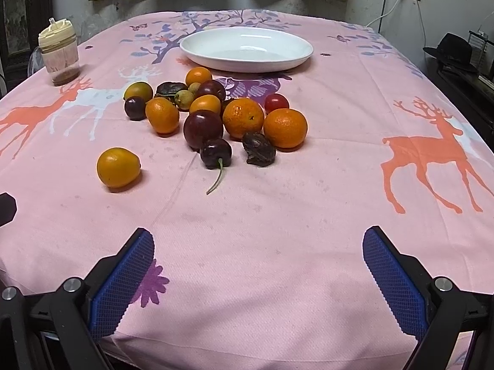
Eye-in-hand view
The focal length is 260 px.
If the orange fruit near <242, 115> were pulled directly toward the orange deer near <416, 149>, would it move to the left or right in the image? right
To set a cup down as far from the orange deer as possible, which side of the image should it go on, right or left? left
